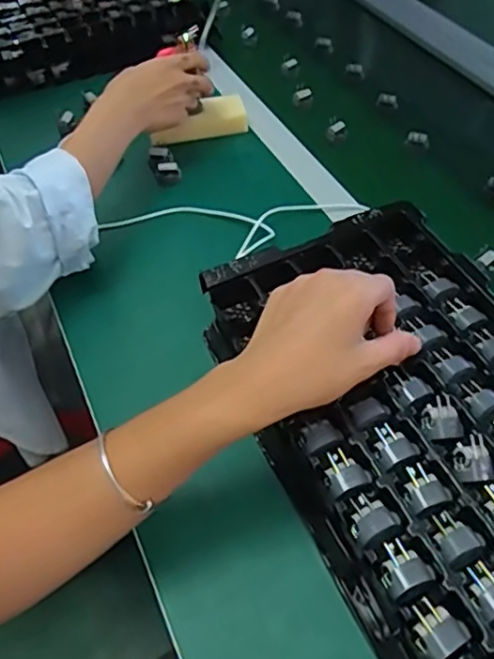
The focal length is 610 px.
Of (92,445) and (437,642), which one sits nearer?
(437,642)

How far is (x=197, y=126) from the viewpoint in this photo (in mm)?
716

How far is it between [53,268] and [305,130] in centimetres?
39.0

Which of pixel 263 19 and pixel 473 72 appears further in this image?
pixel 473 72

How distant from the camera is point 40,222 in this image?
0.520 m

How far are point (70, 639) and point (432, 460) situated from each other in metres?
0.872

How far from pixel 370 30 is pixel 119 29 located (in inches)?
37.55

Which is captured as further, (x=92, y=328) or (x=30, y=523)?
(x=92, y=328)

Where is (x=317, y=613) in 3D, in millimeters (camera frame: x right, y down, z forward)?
(47, 185, 418)

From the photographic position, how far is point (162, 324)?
2.174ft

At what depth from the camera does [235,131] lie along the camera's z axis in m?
0.729

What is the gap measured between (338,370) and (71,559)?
0.199 metres

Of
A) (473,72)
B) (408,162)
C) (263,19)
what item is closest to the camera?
(408,162)

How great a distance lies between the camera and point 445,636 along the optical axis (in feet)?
1.091

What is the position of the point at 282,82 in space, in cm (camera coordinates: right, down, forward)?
(4.7, -33.5, 80.0)

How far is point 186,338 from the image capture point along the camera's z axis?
26.72 inches

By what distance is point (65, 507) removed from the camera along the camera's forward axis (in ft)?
1.251

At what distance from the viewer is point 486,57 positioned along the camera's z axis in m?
1.402

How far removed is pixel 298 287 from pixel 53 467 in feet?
0.624

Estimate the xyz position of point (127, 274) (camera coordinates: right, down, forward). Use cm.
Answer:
(-12.1, -5.7, 62.8)

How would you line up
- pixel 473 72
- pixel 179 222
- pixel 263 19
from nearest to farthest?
pixel 179 222 < pixel 263 19 < pixel 473 72

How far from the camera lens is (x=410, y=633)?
13.45 inches

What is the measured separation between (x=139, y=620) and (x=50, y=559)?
30.29 inches
